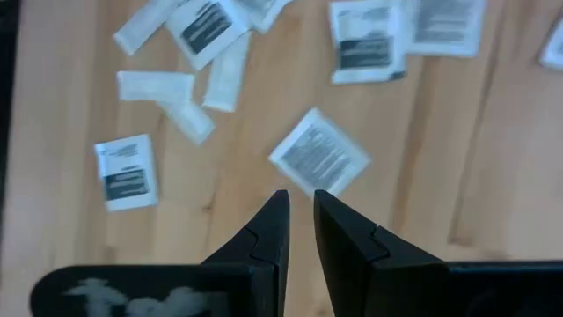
Pixel (178,74) appears at a camera distance of 21.9 centimeters.
Pixel (464,242) has a depth from the camera of 20.3 centimeters.
The z-distance from the camera to pixel (310,197) is 21.4 centimeters.
